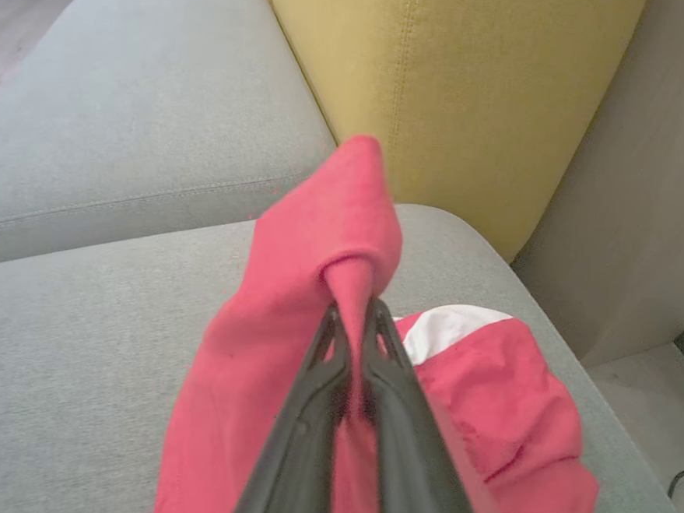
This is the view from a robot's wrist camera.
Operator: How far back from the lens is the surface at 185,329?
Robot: approx. 0.292 m
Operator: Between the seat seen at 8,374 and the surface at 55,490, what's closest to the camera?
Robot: the surface at 55,490
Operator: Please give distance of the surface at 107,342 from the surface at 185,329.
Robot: approx. 0.056 m
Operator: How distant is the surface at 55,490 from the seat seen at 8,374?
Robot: approx. 0.099 m
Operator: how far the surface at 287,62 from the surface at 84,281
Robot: approx. 0.583 m
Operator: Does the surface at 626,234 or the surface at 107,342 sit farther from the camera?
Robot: the surface at 626,234
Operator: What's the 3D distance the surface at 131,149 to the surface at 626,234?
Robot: approx. 0.672 m
